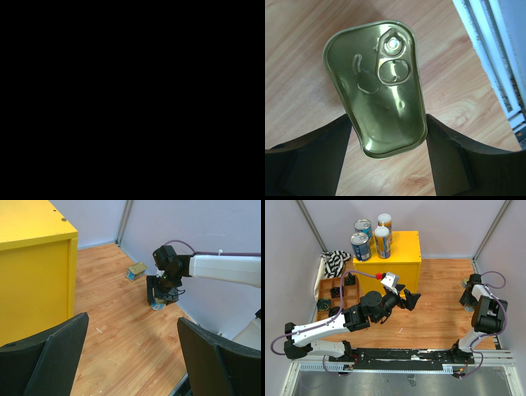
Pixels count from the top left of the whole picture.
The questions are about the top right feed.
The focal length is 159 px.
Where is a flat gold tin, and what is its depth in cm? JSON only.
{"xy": [374, 85], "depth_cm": 10.1}
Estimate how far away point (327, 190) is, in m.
0.098
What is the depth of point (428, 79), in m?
0.165
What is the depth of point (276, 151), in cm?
6.5
